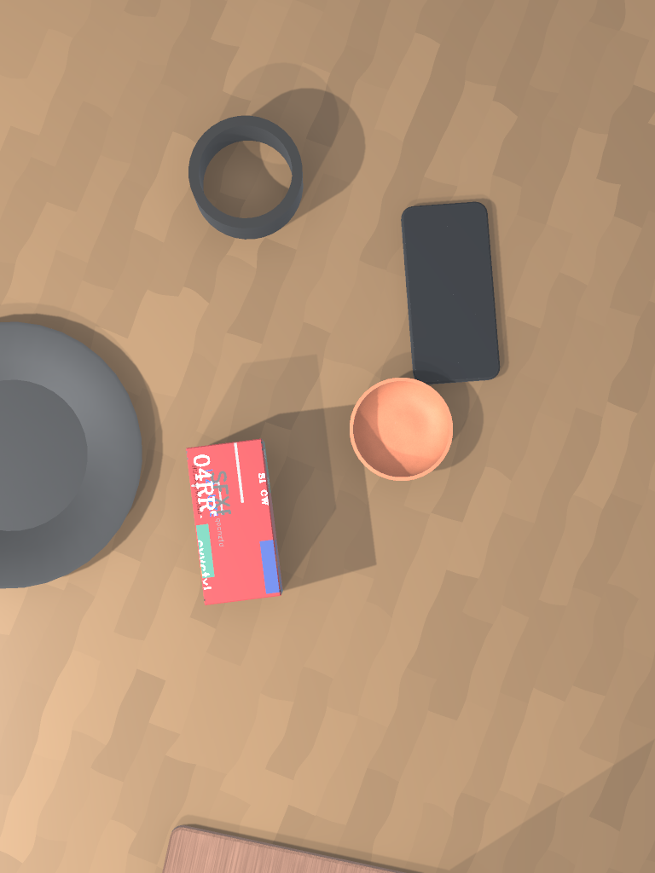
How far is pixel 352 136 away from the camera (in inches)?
49.00

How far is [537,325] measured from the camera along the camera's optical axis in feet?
4.059

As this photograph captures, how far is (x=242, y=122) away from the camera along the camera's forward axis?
1.196 meters

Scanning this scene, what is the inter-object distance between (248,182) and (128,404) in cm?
21.4

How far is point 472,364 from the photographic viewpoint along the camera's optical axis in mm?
1227

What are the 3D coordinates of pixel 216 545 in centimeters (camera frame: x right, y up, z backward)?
(-8.7, -8.5, -115.5)

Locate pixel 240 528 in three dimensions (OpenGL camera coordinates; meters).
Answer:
(-0.068, -0.072, -1.156)

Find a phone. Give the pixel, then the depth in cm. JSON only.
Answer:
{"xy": [450, 292], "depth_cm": 123.0}

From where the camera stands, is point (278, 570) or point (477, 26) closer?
point (278, 570)

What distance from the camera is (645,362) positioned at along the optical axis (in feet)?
4.056

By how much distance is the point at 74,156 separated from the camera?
4.075 feet

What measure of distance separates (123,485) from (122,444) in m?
0.034

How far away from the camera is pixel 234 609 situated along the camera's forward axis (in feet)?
4.013

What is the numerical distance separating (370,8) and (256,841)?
2.309 ft

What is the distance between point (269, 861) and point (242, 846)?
2.5 centimetres

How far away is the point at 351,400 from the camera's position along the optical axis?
1233 millimetres

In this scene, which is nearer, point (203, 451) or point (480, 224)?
point (203, 451)
